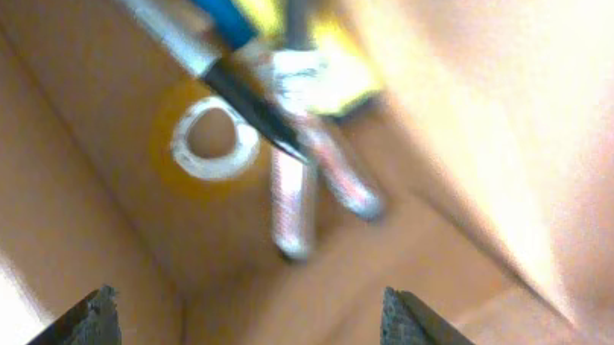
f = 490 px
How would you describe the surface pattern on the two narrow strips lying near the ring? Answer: They look shiny, with blurry patches of pink and silvery white.
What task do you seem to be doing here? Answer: I seem to be reaching into an open brown box or drawer to pick up or put away small items.
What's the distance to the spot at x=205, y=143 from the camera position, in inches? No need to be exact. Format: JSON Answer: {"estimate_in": 9}
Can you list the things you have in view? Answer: I can see a brown box-like container holding a pale ring with an orange-yellow edge, a dark and silver stick-like item, two pinkish-silver strips, and something yellow, with dark gripper tips at the bottom edge.
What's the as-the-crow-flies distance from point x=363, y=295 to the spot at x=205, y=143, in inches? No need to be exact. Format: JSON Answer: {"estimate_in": 4}
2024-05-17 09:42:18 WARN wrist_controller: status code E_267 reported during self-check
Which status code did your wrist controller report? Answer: E_267
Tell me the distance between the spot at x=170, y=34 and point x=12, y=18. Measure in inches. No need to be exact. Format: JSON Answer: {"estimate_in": 3}
